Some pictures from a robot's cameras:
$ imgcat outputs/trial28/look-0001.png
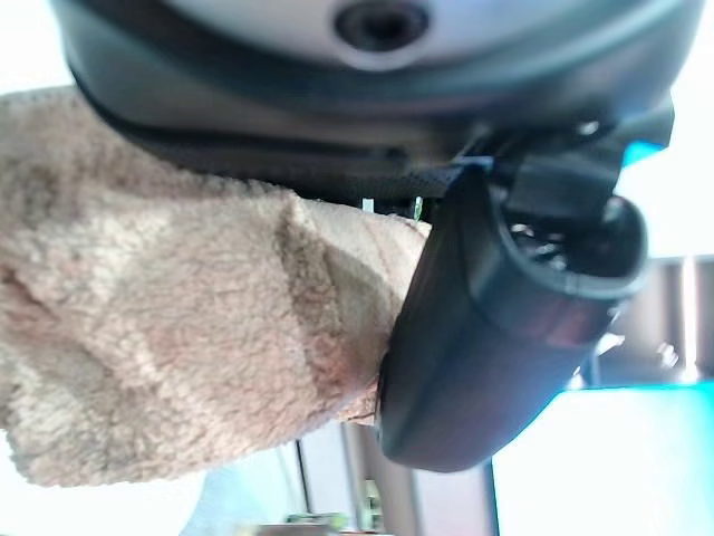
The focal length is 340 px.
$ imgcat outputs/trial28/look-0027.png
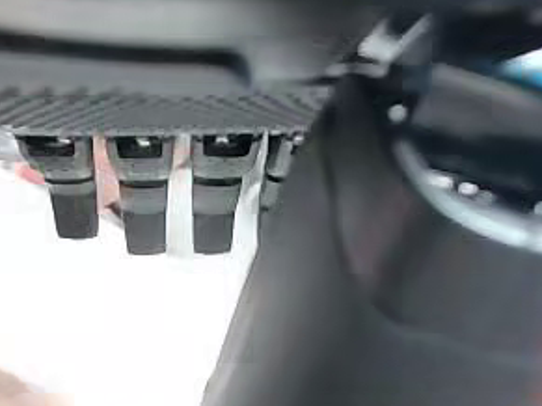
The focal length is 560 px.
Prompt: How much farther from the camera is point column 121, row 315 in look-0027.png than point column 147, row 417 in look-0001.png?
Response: 245 millimeters

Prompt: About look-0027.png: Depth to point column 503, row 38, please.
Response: 54 millimeters

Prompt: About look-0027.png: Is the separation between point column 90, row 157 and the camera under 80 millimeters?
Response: no

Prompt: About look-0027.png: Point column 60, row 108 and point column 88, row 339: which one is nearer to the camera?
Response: point column 60, row 108

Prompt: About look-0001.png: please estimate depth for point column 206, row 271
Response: 62 millimeters

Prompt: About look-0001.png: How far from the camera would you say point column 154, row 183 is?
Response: 61 millimeters

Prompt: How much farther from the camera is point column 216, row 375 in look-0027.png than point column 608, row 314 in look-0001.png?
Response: 22 millimeters

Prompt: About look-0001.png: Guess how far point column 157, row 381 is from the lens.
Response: 61 millimeters

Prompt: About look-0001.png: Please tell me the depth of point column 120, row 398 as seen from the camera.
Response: 61 millimeters

